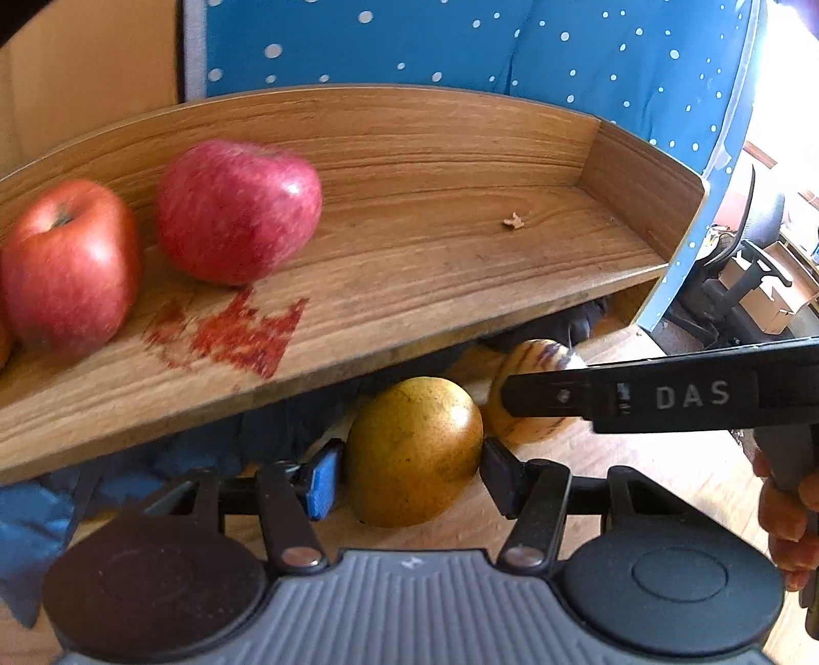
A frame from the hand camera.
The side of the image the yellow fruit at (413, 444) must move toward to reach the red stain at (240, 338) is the left.
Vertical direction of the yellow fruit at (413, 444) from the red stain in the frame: down
